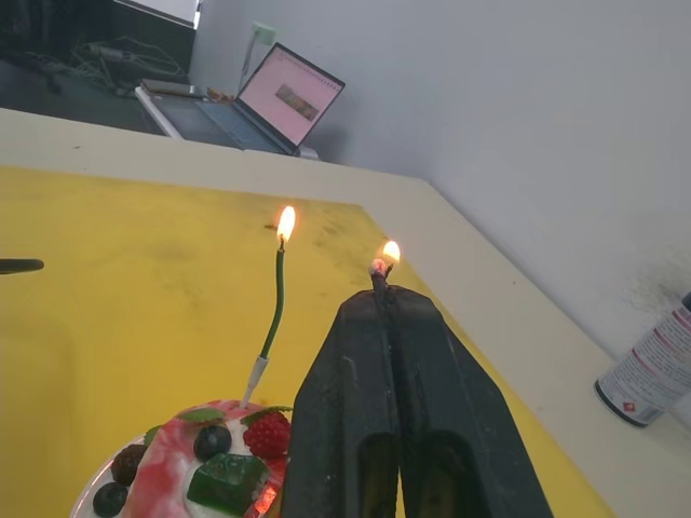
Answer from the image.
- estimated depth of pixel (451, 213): 0.768 meters
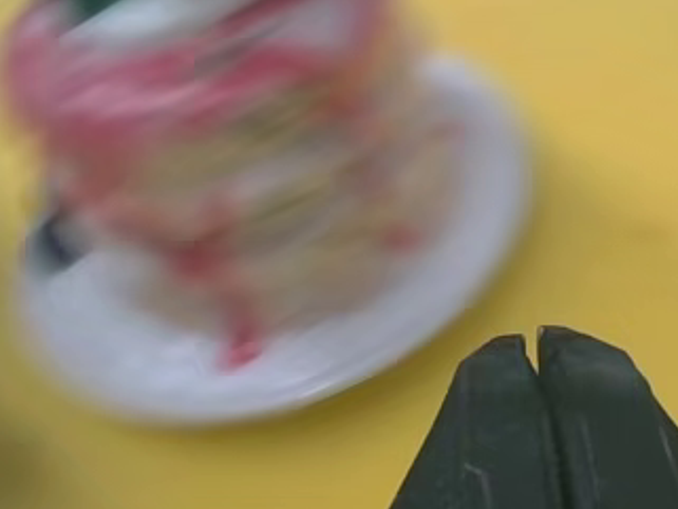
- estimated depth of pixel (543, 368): 0.084 meters
